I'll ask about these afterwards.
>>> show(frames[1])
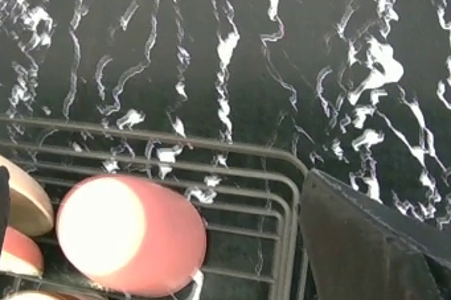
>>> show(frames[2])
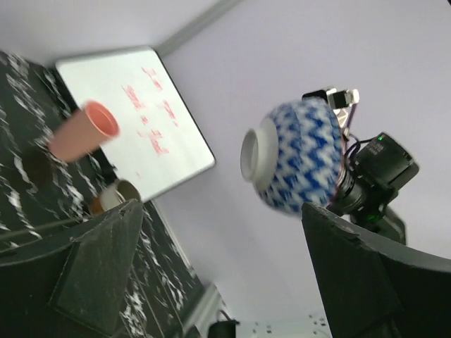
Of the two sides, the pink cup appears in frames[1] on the left.
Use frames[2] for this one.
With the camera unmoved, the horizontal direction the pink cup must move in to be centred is right.
